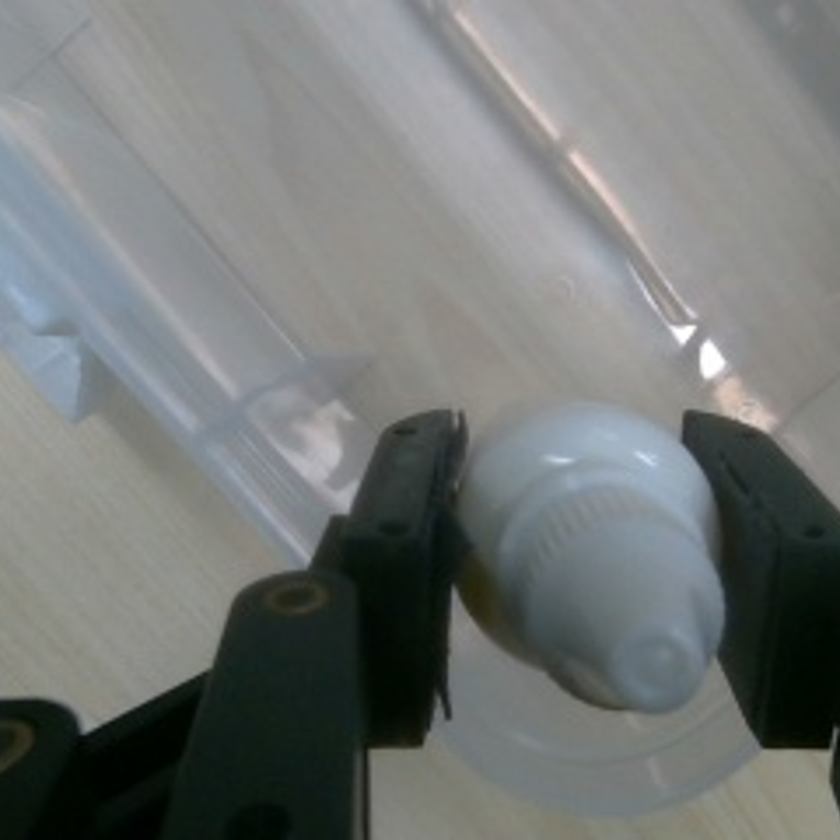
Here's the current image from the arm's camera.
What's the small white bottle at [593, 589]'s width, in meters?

0.027 m

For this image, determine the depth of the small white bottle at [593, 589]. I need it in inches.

2.8 in

